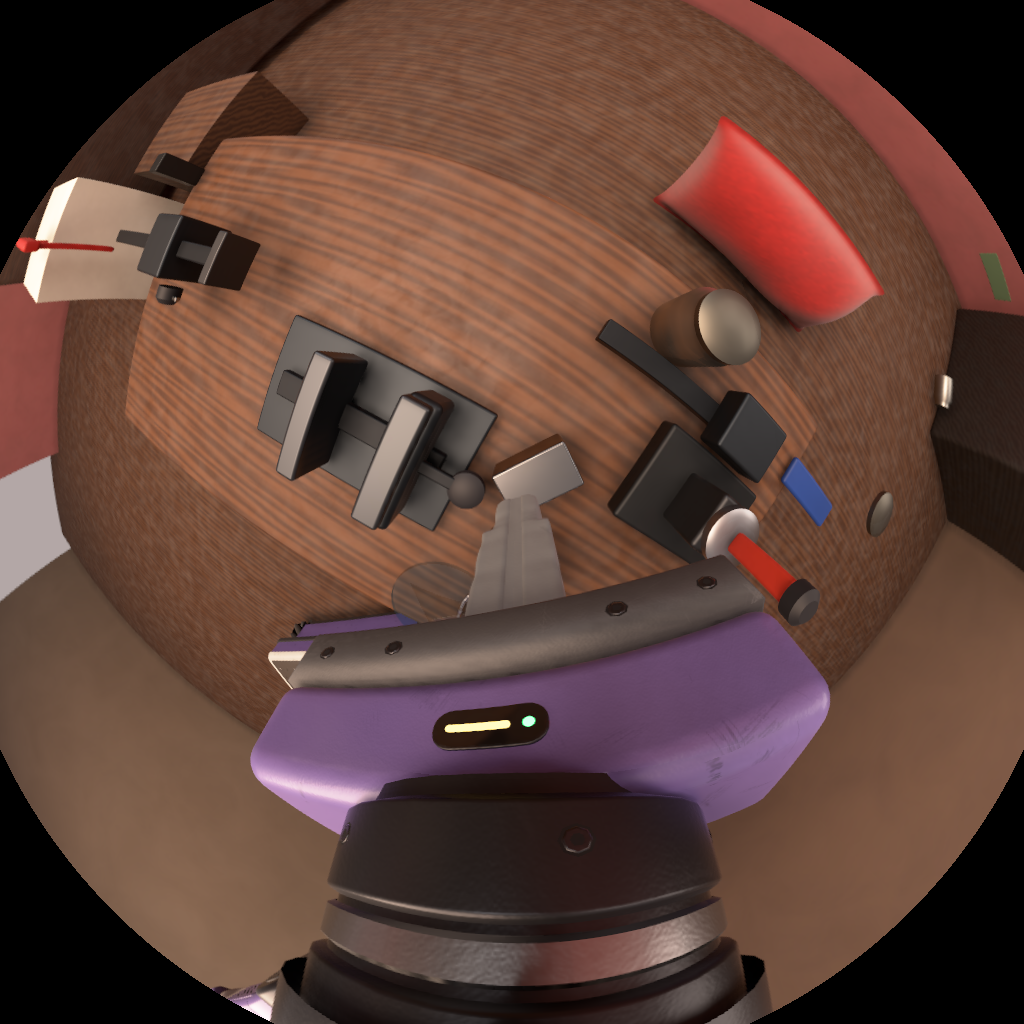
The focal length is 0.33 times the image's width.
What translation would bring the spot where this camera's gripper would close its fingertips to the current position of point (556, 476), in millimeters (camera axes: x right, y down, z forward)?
(44, -42, 186)

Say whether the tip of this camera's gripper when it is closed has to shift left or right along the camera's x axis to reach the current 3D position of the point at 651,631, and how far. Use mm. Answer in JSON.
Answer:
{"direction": "right", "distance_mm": 21}

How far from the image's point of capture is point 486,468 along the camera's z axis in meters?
0.431

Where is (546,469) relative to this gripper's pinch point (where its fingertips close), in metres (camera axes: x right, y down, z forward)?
(0.033, -0.049, 0.183)

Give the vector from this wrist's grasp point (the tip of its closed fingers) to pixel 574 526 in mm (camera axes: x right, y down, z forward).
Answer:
(80, 17, 273)

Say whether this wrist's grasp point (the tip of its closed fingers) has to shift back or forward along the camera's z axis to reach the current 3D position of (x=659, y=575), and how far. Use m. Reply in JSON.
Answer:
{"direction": "back", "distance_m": 0.115}

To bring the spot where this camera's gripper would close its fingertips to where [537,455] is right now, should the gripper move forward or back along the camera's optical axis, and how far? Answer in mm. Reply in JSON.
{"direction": "forward", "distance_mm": 178}

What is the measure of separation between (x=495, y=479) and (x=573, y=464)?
87mm

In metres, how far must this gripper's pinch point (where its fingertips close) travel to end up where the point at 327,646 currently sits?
0.126

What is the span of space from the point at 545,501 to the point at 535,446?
0.070 m

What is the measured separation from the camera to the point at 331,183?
0.271 m

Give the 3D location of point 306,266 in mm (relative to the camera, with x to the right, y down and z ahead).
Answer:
(-284, -340, 323)

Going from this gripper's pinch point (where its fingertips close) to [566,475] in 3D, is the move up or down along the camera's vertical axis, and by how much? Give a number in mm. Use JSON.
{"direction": "up", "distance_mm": 43}

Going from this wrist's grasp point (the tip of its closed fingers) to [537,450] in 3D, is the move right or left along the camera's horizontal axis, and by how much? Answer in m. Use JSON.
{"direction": "right", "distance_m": 0.024}

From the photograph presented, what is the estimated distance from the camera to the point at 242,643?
90.7 centimetres

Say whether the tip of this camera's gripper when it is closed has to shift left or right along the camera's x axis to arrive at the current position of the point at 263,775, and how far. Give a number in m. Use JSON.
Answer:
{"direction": "left", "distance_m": 0.054}

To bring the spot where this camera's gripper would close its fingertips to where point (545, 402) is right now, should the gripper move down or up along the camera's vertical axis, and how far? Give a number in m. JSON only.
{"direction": "up", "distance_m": 0.136}

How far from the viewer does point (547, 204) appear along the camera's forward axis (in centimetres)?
29.9

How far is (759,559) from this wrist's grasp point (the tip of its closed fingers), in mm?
232

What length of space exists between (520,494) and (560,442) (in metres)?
0.073
